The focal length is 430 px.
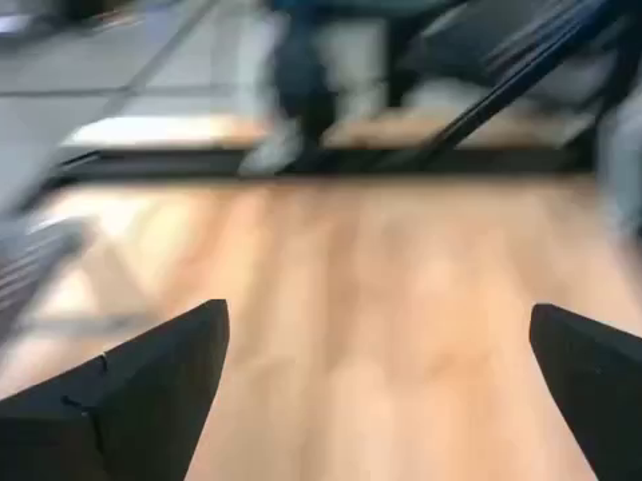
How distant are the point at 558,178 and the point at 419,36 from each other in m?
0.337

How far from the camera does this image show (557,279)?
1.444 feet

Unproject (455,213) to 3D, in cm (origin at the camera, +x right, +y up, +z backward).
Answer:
(16.7, 3.4, -52.9)

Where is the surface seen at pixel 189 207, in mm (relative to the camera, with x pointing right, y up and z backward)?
(-170, 42, -571)

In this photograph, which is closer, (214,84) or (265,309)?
(265,309)

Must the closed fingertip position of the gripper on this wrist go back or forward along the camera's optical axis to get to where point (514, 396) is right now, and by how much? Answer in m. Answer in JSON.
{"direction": "forward", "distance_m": 0.243}

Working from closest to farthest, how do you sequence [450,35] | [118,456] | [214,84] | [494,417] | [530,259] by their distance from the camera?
[118,456]
[494,417]
[530,259]
[450,35]
[214,84]

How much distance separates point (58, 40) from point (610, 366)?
449.3 cm

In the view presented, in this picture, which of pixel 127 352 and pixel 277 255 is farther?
pixel 277 255

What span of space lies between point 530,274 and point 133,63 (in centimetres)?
341.4

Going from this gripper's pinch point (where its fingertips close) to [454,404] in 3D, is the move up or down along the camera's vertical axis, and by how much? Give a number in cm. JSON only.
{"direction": "down", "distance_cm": 11.6}

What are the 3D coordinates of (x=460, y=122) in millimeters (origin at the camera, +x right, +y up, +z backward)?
(168, 142, -512)

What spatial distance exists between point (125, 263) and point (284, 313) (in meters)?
0.204

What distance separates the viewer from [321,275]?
0.467 meters

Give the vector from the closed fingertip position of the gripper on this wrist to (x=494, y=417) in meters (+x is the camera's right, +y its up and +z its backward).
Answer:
(0.124, -0.123, -0.231)

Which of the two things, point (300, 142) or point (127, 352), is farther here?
point (300, 142)

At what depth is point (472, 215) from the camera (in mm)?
523

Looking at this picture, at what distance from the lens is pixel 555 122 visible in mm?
629

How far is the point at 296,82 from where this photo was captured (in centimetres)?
50.0

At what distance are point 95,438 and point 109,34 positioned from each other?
437.2 cm

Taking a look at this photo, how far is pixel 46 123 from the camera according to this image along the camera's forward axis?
8.465 feet

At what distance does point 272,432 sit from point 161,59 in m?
3.422

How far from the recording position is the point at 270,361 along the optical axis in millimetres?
395

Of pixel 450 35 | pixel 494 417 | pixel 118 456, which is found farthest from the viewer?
pixel 450 35

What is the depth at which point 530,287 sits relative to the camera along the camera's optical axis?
434mm

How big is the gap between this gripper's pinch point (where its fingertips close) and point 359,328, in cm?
31.4

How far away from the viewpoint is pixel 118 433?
65 mm
